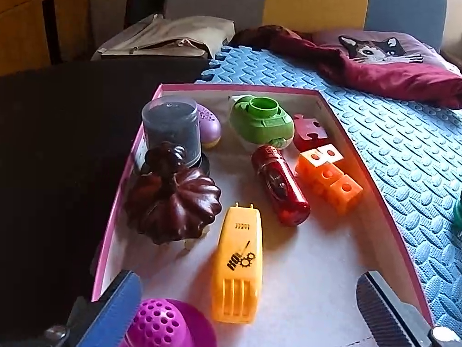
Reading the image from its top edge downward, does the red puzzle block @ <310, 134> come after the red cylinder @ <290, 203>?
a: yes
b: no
b
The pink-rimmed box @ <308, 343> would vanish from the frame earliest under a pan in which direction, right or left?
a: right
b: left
b
